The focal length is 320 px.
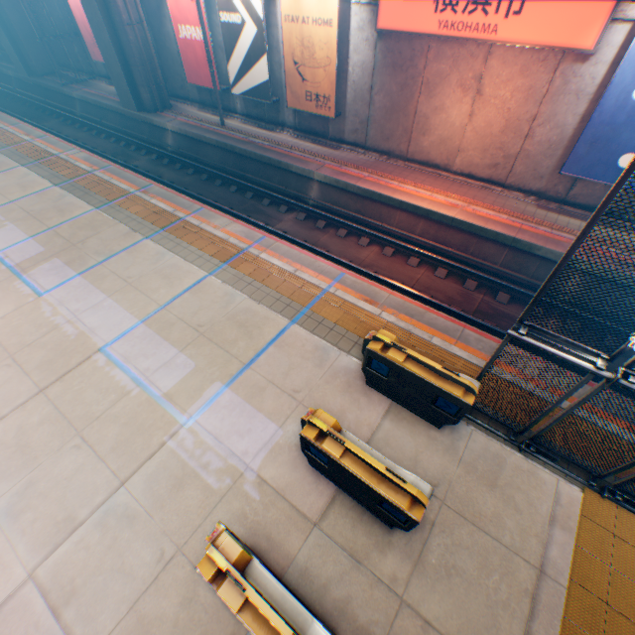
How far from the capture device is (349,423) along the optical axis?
6.16 m

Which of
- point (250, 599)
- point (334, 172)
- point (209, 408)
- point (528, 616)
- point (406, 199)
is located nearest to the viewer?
point (250, 599)

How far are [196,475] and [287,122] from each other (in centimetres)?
1629

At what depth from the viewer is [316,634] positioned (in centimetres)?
343

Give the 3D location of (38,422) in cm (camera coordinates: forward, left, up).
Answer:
(621, 546, -205)

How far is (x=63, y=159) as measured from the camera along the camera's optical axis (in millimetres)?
14242

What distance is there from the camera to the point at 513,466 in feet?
18.5

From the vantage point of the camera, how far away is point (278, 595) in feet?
12.0

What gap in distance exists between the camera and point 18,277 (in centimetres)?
901

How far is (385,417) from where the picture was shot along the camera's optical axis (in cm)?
624

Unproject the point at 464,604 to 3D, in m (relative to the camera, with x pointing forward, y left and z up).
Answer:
(4.44, -2.06, -4.02)

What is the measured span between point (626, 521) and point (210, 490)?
6766 millimetres

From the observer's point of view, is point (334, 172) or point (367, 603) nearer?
point (367, 603)

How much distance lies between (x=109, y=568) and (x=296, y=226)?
11.2m

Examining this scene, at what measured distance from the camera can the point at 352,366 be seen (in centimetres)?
700

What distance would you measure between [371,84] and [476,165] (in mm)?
5198

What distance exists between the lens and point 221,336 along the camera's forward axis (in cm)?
757

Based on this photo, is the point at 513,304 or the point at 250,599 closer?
the point at 250,599

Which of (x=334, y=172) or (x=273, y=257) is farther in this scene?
(x=334, y=172)

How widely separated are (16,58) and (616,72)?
35.5 meters

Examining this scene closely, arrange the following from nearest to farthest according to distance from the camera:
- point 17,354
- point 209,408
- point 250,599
point 250,599 < point 209,408 < point 17,354

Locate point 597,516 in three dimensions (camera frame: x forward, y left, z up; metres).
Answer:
(5.12, -4.52, -3.21)

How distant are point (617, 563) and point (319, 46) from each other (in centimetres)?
1647
